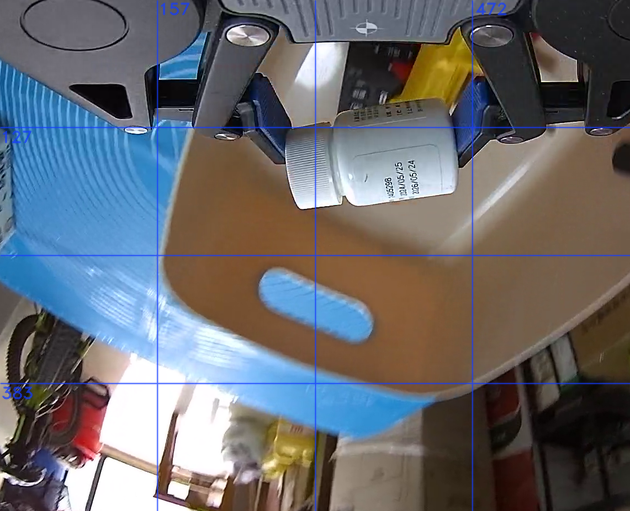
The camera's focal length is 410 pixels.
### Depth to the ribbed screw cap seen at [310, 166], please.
~12.0 cm

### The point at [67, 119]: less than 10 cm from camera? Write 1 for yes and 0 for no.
0

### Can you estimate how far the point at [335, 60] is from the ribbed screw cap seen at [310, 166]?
~13.6 cm

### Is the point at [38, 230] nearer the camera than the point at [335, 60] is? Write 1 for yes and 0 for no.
0

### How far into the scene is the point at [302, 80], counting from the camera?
~23.5 cm

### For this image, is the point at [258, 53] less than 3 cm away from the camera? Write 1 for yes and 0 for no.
0

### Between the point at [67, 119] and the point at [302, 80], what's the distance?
~19.8 cm

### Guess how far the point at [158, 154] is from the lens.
~29.2 cm

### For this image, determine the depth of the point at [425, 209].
~29.0 cm

